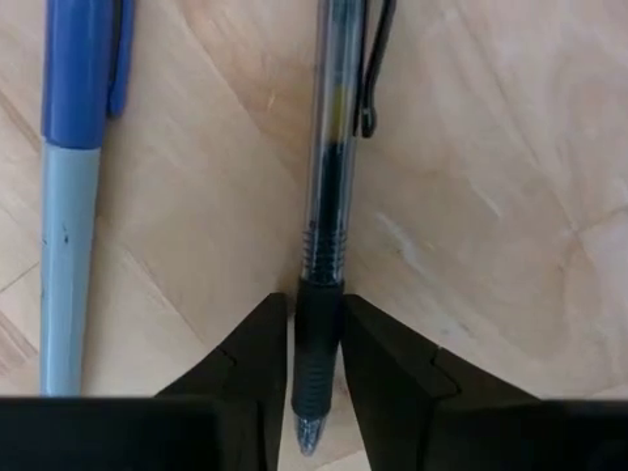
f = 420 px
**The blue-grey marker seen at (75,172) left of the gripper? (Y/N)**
Y

